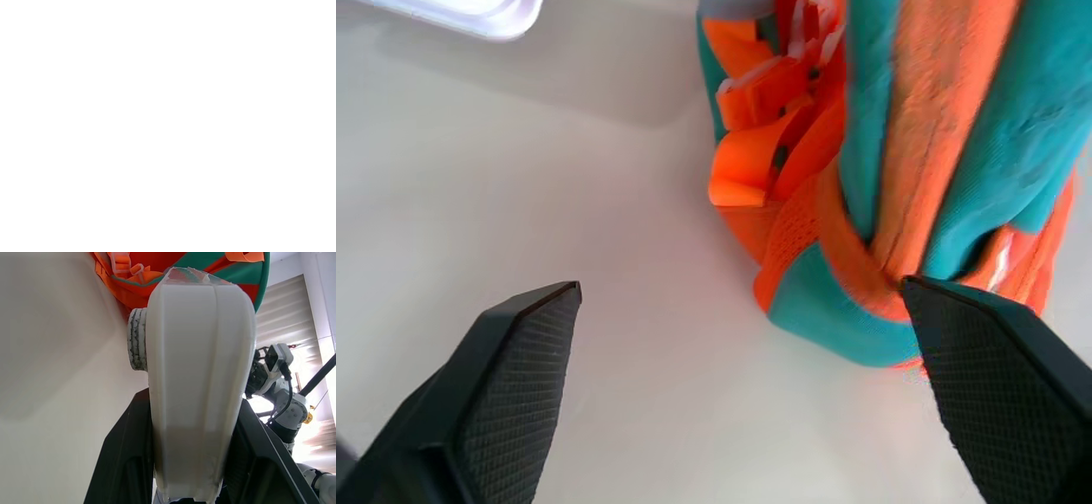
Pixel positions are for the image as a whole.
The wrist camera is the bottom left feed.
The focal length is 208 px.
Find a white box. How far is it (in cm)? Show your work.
Pixel: (199, 382)
Opposite edges: (149, 384), (245, 386)
Size in the image = sqrt((245 - 149)**2 + (386 - 384)**2) = 96 px
Real size ~ 2.6 cm
Depth = focal length * real size / size in the image = 208 * 2.6 / 96 = 5.6 cm
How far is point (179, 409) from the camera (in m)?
0.058
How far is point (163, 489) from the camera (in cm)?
7.4
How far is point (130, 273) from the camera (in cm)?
26.5
